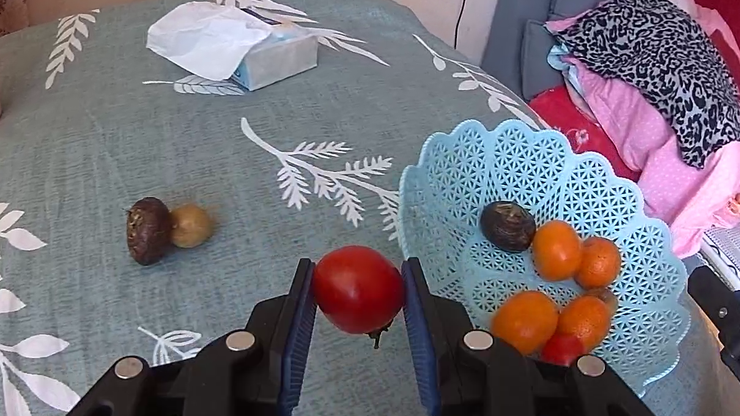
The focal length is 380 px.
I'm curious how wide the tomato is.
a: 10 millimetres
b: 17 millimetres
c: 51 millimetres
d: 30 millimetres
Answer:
d
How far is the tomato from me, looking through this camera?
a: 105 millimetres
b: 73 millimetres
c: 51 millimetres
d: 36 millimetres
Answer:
a
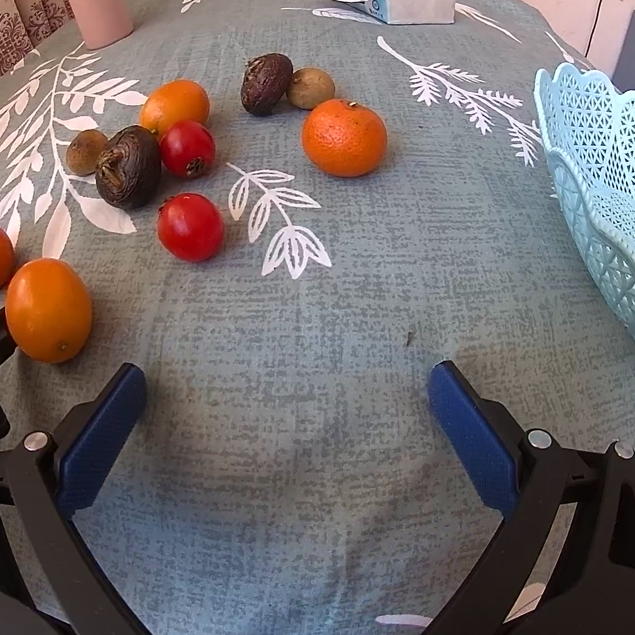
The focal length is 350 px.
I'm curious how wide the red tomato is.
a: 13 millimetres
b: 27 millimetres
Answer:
b
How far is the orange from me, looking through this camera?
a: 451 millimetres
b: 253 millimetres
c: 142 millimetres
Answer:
c
